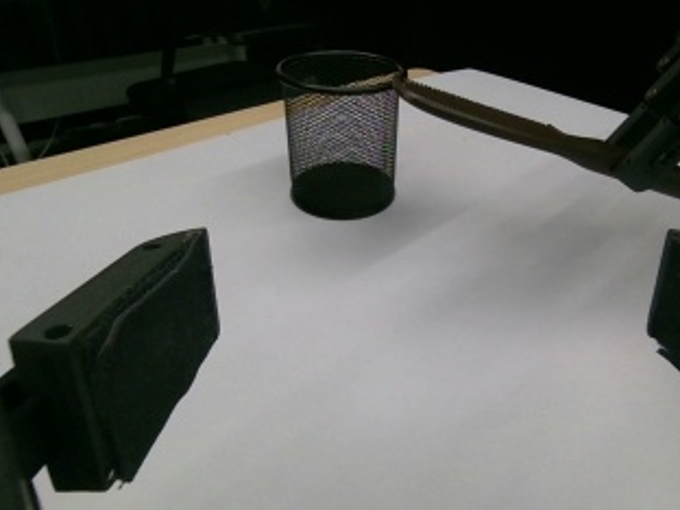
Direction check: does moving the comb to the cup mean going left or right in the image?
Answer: Left
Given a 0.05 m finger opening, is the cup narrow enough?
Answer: No
